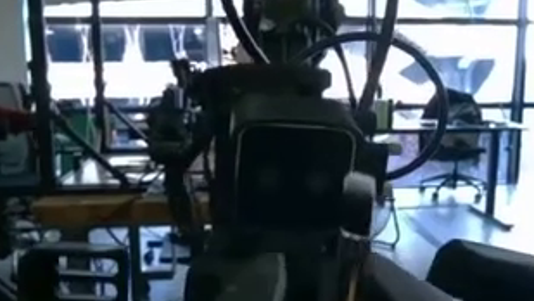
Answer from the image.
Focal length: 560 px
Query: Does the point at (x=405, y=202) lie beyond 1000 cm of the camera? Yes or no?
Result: no
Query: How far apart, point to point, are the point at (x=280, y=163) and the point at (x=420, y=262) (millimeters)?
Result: 3400 mm
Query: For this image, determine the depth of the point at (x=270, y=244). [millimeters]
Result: 218 mm
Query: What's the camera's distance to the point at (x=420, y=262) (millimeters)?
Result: 3408 mm
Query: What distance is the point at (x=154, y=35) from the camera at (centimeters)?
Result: 394.5 cm
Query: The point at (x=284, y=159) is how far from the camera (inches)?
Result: 8.4 in
